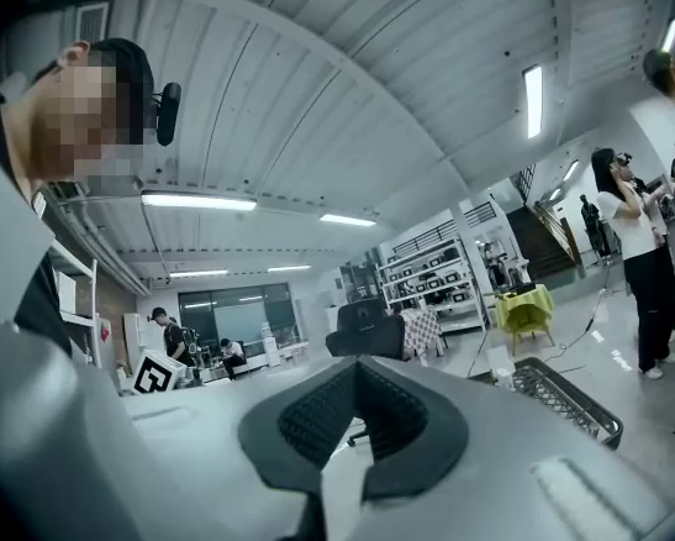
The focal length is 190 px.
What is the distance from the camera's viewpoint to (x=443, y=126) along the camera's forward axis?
66.82 inches

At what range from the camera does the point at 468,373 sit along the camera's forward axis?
1701 millimetres

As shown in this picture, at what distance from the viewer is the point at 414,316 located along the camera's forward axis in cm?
238.3

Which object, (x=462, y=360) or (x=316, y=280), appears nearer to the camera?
(x=462, y=360)

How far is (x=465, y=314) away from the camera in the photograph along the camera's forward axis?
139.39 inches

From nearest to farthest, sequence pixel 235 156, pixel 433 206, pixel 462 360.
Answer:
1. pixel 235 156
2. pixel 462 360
3. pixel 433 206

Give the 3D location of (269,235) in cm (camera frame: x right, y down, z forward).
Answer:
(-136.4, -69.5, 361.3)

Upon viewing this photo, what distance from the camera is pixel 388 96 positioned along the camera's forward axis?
46.32 inches

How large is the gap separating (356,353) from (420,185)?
10.303ft

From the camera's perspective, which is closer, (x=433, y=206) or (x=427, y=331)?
(x=427, y=331)

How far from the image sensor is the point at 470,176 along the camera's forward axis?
284.5 cm

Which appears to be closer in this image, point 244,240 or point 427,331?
point 427,331

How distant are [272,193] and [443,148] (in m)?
2.53

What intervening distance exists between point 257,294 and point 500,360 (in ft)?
18.58

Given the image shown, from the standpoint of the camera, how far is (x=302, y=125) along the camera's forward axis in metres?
1.53

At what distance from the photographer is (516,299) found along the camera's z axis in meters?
1.43

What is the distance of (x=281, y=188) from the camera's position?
2.40 m

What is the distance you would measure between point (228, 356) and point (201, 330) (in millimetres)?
1143

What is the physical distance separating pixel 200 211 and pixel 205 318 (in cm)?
342.3

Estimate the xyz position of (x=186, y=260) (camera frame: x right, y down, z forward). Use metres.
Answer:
(-3.107, -0.193, 3.325)

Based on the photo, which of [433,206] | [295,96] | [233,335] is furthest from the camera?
[233,335]

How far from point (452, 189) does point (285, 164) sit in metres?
3.37

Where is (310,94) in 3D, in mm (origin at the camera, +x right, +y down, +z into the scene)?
(-271, -1498, 1227)
